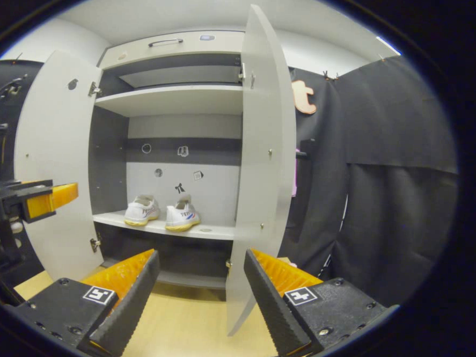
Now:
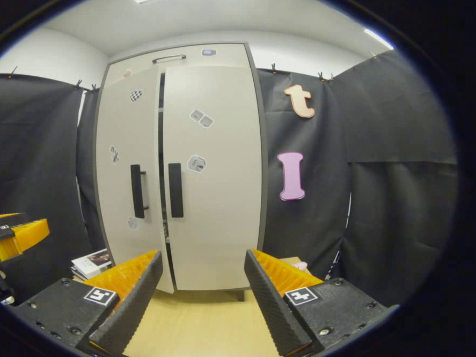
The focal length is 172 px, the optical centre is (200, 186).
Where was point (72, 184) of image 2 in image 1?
hidden
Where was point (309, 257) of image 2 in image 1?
[299, 259]
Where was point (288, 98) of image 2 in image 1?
[290, 94]
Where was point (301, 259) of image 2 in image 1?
[291, 260]
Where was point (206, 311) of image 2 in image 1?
[186, 309]
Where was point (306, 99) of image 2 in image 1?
[308, 95]
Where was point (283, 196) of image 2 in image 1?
hidden
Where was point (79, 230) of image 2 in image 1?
hidden
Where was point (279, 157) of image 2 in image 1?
hidden
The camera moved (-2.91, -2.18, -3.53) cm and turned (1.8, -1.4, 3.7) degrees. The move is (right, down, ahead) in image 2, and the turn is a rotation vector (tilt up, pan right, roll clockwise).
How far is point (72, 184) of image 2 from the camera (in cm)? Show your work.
In image 1: hidden, so can't triangulate
Depth ≈ 102.7 cm
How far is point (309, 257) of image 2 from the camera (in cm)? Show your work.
In image 1: (299, 259)
Lens distortion: too large to triangulate
Depth ≈ 92.3 cm
